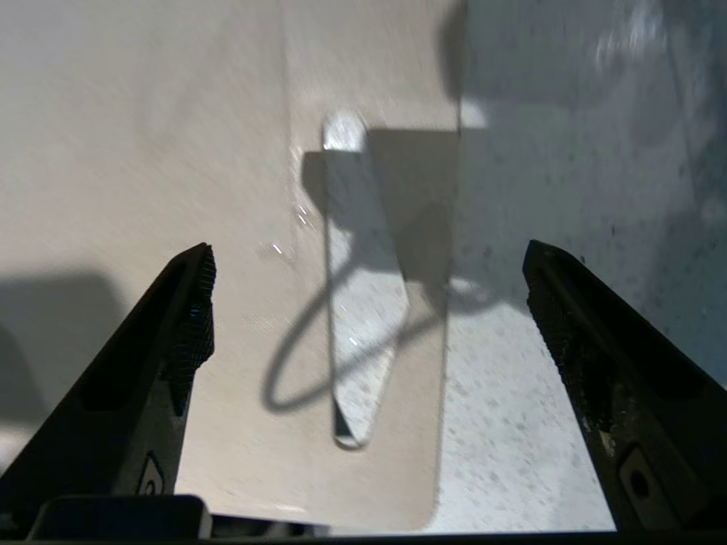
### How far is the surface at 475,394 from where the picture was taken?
roughly 22.2 cm

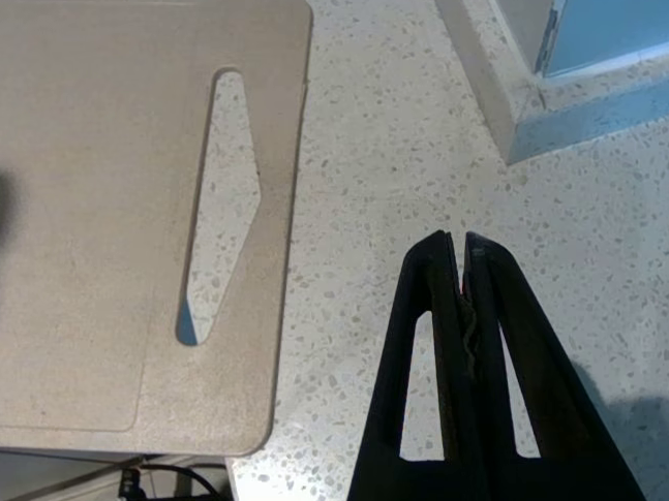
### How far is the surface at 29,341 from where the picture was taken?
roughly 33.4 cm

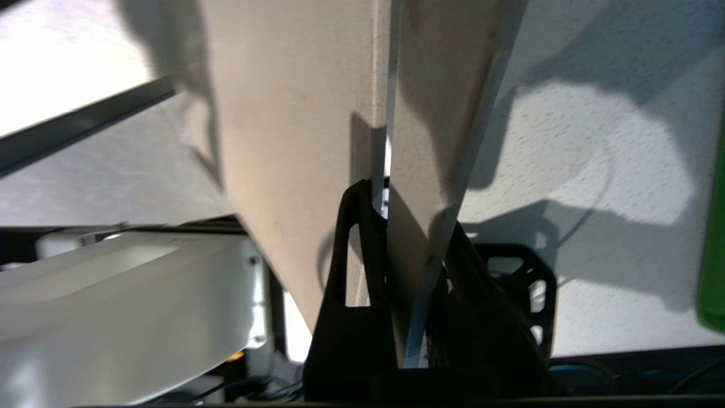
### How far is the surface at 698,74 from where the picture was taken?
roughly 30.7 cm

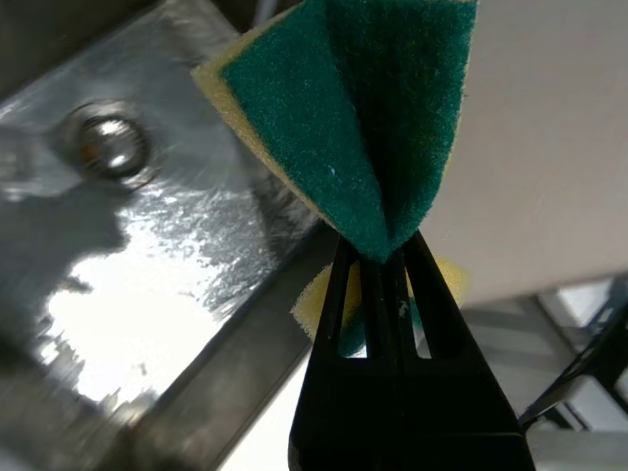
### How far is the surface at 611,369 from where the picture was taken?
roughly 52.8 cm

